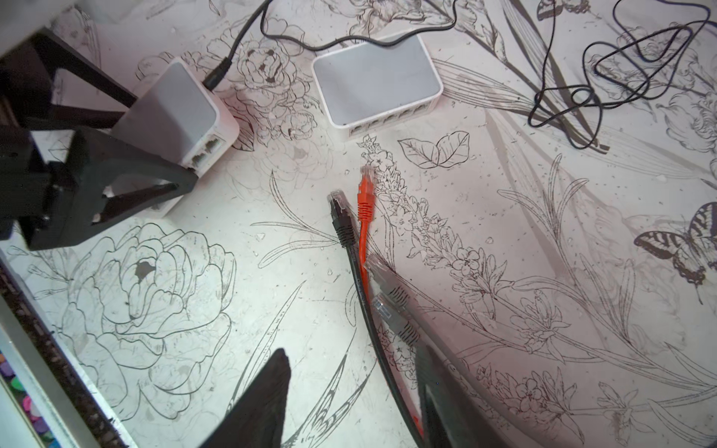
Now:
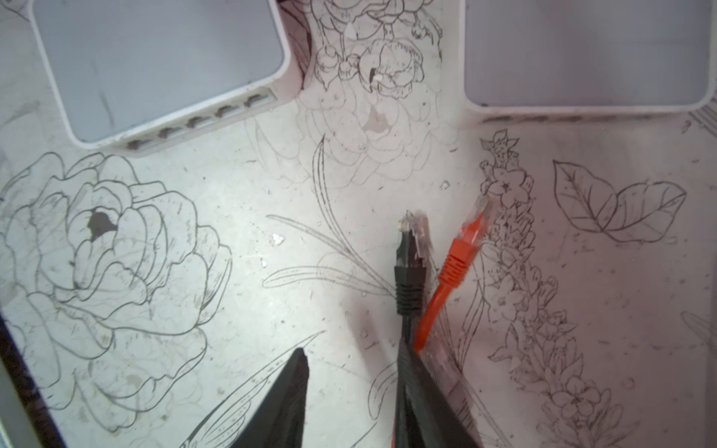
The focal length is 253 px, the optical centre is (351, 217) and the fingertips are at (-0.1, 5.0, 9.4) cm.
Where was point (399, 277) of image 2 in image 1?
[336, 226]
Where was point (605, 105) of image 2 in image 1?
[400, 106]
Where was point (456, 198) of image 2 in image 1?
[355, 176]
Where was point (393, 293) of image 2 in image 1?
[338, 241]
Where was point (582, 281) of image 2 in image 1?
[439, 194]
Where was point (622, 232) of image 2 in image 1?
[447, 162]
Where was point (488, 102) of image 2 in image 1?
[346, 122]
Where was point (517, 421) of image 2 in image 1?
[440, 289]
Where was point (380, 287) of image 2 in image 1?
[330, 240]
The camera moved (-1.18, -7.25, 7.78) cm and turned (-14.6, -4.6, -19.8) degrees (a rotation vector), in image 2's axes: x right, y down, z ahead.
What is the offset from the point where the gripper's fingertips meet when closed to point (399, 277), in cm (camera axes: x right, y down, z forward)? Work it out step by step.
In image 1: (336, 226)
Lens distortion: small
Without the rotation = (336, 226) rotated by (14.6, 4.6, 19.8) degrees = (365, 160)
Parallax in y = 160 - 277 = -117 px
Pixels from centre = 160 - 217 = -57 px
Depth = (focal length × move down - pixels from centre × move ahead) / parallax = (253 × (-7.25) - (-57) × 7.78) / (-117) = (-1834.25 - (-443.46)) / (-117) = -1390.79 / (-117) = 11.9 cm
Right of the camera ≈ 2.2 cm
Down from the camera ≈ 2.6 cm
From the fingertips = (right, down, depth) - fingertips = (2.2, 2.6, 11.9) - (-0.1, 5.0, 9.4) = (2.3, -2.4, 2.5) cm
Is that point where the fingertips would close? no
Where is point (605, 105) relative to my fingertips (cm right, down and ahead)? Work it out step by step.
In image 1: (400, 106)
Lens distortion: small
Without the rotation = (400, 106) rotated by (14.6, 4.6, 19.8) degrees = (484, 48)
Parallax in x = 484 - 605 = -121 px
Pixels from centre = 484 - 351 = 133 px
Depth = (focal length × move right - pixels from centre × move ahead) / parallax = (253 × (-1.18) - 133 × 7.78) / (-121) = (-298.54 - 1034.74) / (-121) = -1333.28 / (-121) = 11.0 cm
Right of the camera ≈ 11.1 cm
Down from the camera ≈ -4.6 cm
From the fingertips = (right, down, depth) - fingertips = (11.1, -4.6, 11.0) - (-0.1, 5.0, 9.4) = (11.2, -9.6, 1.6) cm
Is that point where the fingertips would close? no
